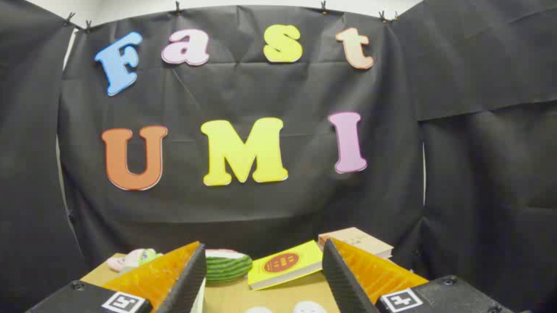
> What distance separates the yellow book at column 285, row 264 from the camera, in meters? A rough figure will do. Return JSON.
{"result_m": 0.71}
> Length of the straight line joining the point at column 110, row 16 and the point at column 93, row 107, in meters? A rough figure will do. Return JSON.
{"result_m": 0.74}
> Please report the distance between the lens and the point at column 110, row 16. In meters, please. A rough figure will do. Return JSON.
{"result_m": 0.91}
> What distance is there between the point at column 354, row 100 and the yellow book at column 285, row 264, in meters? A rough figure will do. Return JSON.
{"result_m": 0.82}
> What's the length of the vector from the point at column 168, row 44 to the point at column 95, row 258, in meters? A rough figure will do. Return JSON.
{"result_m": 1.33}
> How far into the scene is the point at column 93, row 107, counting from the camera, in meters? A rough figure will do. Return JSON.
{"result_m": 0.88}
